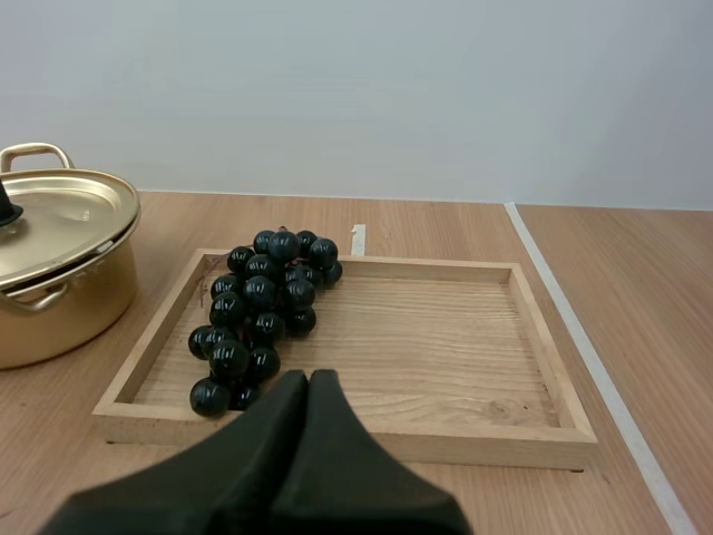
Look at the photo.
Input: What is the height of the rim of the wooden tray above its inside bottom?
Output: 16 millimetres
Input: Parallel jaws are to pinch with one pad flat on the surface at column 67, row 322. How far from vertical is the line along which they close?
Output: 76°
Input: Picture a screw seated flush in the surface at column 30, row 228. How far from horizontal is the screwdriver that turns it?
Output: 82°
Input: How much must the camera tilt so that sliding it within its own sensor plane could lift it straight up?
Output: 36°
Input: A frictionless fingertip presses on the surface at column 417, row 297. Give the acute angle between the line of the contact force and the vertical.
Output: 0°
